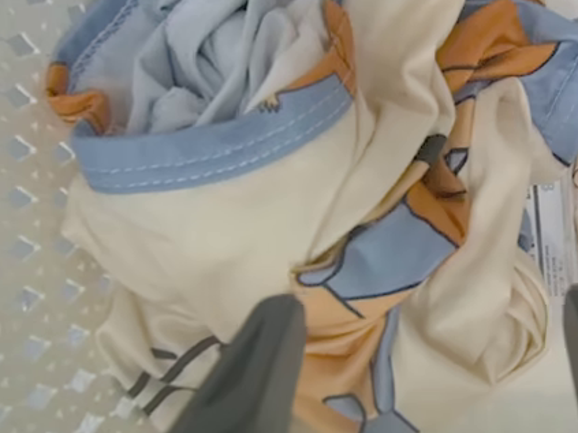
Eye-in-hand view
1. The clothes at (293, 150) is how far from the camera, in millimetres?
158 millimetres
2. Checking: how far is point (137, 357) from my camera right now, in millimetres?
201 millimetres
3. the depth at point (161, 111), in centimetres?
17.3 centimetres
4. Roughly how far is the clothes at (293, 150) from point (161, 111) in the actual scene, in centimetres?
3.6 centimetres
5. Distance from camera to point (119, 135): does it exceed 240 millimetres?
no
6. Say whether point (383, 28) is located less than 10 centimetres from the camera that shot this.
no
